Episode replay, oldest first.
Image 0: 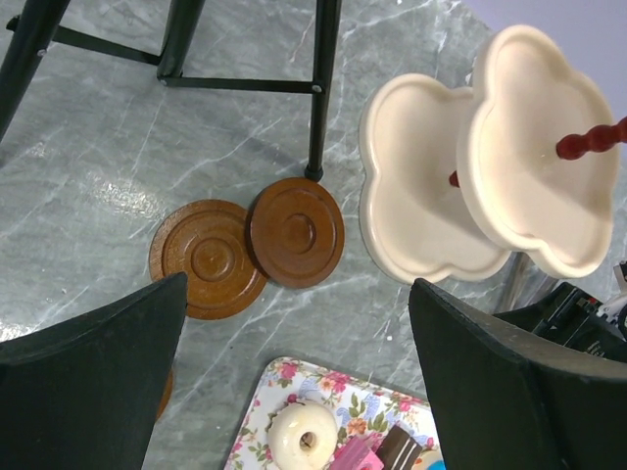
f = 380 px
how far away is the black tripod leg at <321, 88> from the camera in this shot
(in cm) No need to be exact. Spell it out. twenty-five centimetres
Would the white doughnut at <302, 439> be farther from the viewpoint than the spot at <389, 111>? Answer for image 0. no
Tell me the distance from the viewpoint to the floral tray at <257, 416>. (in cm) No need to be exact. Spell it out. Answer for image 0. thirty-seven centimetres
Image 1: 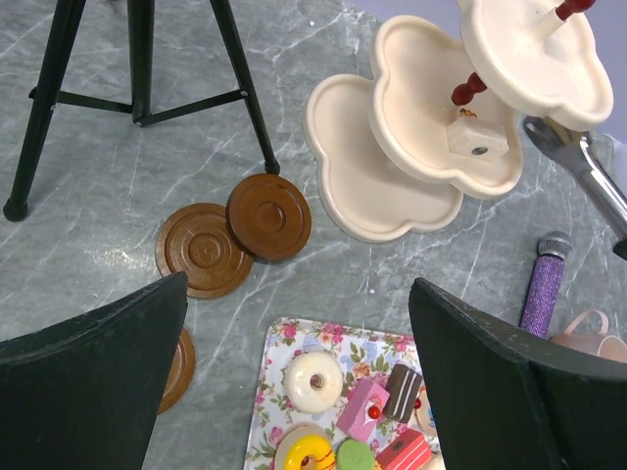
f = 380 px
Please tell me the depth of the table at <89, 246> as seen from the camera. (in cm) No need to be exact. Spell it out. forty centimetres
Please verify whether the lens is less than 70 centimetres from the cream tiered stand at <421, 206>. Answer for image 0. yes
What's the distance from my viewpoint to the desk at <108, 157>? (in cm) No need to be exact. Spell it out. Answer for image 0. thirty-two centimetres
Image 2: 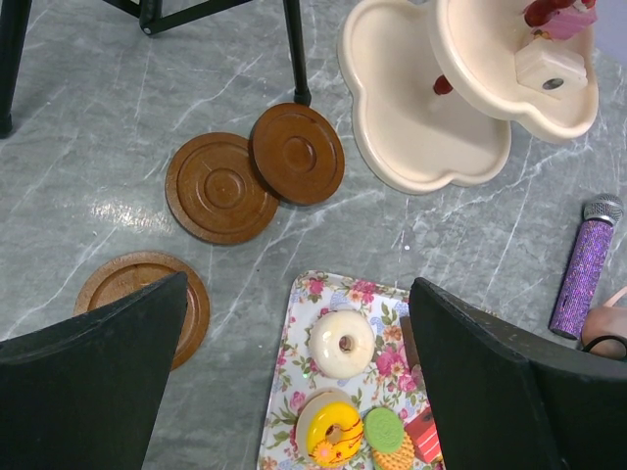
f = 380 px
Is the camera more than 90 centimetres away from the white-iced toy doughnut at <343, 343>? no
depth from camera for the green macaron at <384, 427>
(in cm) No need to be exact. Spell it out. forty centimetres
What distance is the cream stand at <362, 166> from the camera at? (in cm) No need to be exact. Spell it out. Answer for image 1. fifty-five centimetres
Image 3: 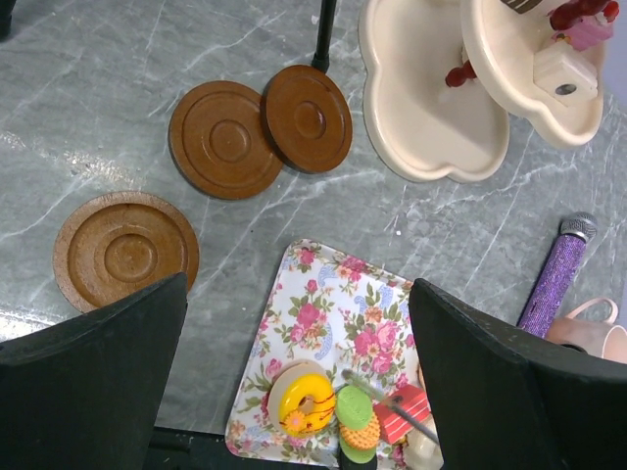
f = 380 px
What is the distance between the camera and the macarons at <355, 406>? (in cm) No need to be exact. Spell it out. forty-one centimetres
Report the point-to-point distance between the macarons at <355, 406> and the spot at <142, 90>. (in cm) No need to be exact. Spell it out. thirty-seven centimetres
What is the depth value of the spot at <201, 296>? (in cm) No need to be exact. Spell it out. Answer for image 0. thirty-four centimetres
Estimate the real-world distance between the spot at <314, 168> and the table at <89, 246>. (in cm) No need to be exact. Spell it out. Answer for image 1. twenty-nine centimetres
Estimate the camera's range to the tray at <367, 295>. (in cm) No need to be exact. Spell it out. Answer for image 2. forty-three centimetres
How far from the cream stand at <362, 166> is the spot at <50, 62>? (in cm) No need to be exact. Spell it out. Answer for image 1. thirty-nine centimetres
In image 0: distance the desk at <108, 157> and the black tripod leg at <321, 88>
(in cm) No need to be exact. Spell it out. twenty centimetres
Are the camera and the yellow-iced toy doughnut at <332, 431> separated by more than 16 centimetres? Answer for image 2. yes
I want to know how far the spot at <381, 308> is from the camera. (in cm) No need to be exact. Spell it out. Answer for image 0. forty-four centimetres
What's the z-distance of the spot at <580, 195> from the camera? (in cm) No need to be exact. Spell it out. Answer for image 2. sixty-two centimetres
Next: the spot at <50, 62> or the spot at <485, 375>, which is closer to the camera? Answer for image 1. the spot at <485, 375>
